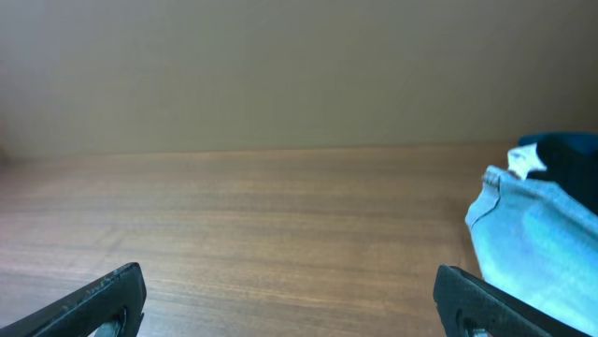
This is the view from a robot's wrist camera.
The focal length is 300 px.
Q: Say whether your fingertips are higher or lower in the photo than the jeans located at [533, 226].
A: lower
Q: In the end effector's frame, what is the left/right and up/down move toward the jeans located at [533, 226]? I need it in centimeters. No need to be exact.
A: right by 21cm and down by 9cm
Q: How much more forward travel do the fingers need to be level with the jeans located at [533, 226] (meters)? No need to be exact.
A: 0.15m
